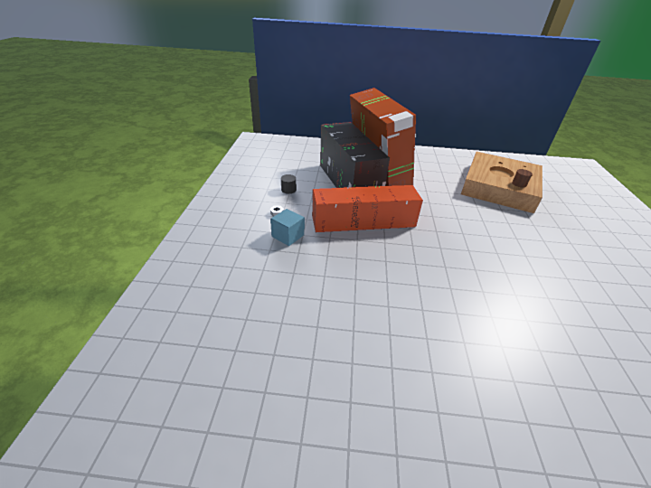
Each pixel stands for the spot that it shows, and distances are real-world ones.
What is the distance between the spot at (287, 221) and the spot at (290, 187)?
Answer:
Approx. 0.117 meters.
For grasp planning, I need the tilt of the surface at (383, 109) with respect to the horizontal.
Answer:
Approx. 11°.
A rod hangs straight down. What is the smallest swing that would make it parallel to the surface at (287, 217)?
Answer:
Approx. 90°.
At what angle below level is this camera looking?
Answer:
Approx. 40°.
